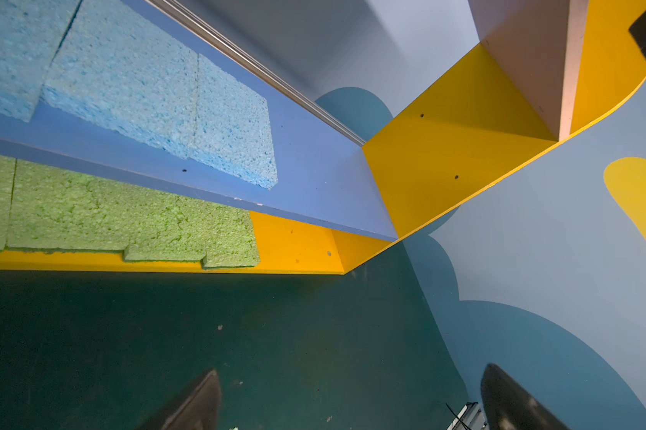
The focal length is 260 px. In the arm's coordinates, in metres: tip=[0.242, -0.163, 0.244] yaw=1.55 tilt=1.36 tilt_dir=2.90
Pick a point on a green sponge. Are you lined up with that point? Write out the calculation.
Green sponge: pixel (74, 210)
Going straight down, the gripper lands: below the picture
Gap right in the picture ≈ -0.128 m
Gap up in the picture ≈ 0.138 m
Picture right, in the arm's axes = (cos(yaw), sin(yaw)) = (cos(1.55), sin(1.55)) = (0.021, 1.000)
Picture up, in the arm's axes = (-sin(yaw), cos(yaw)) = (-1.000, 0.021)
Move = gap right × picture right + gap up × picture up = -0.128 × (0.021, 1.000) + 0.138 × (-1.000, 0.021) = (-0.141, -0.125) m
New position = tip + move = (0.242, -0.163) + (-0.141, -0.125) = (0.101, -0.288) m
Length of the move = √((-0.141)² + (-0.125)²) = 0.188 m
Lined up (within 0.02 m)? 0.188 ≥ 0.02, so no
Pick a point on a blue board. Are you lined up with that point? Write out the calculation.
Blue board: pixel (326, 191)
Going straight down, the gripper lands: below the picture
Gap right in the picture ≈ 0.054 m
Gap up in the picture ≈ 0.238 m
Picture right, in the arm's axes = (cos(yaw), sin(yaw)) = (cos(1.55), sin(1.55)) = (0.021, 1.000)
Picture up, in the arm's axes = (-sin(yaw), cos(yaw)) = (-1.000, 0.021)
Move = gap right × picture right + gap up × picture up = 0.054 × (0.021, 1.000) + 0.238 × (-1.000, 0.021) = (-0.237, 0.059) m
New position = tip + move = (0.242, -0.163) + (-0.237, 0.059) = (0.005, -0.104) m
Length of the move = √((-0.237)² + 0.059²) = 0.244 m
Lined up (within 0.02 m)? 0.244 ≥ 0.02, so no
